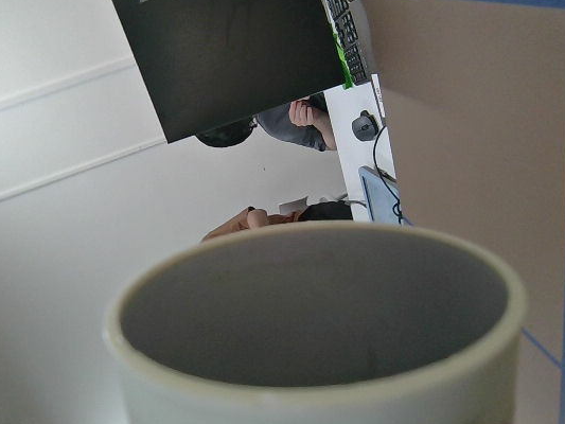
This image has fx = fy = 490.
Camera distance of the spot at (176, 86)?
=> 0.770 metres.
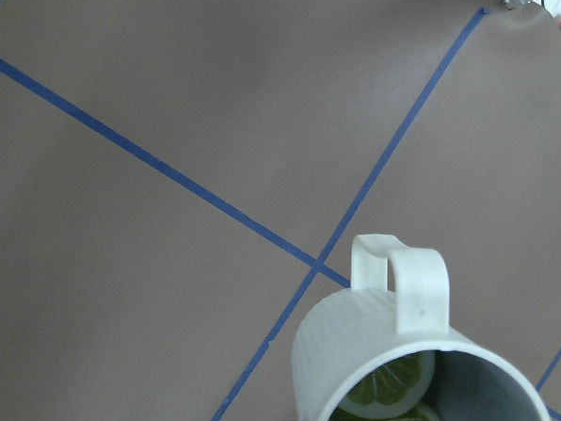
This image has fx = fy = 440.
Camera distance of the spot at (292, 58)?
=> 0.458 metres.
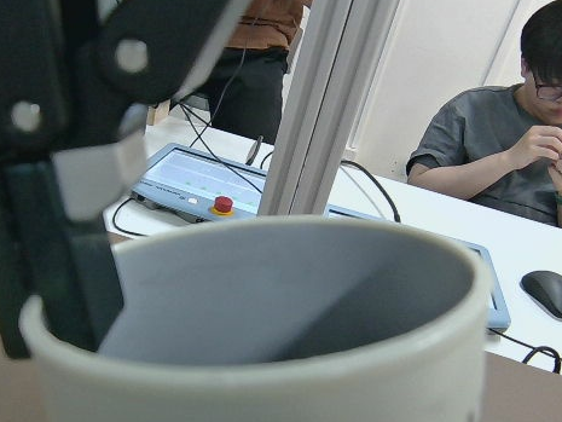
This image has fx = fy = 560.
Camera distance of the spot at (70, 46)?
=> 0.099 metres.
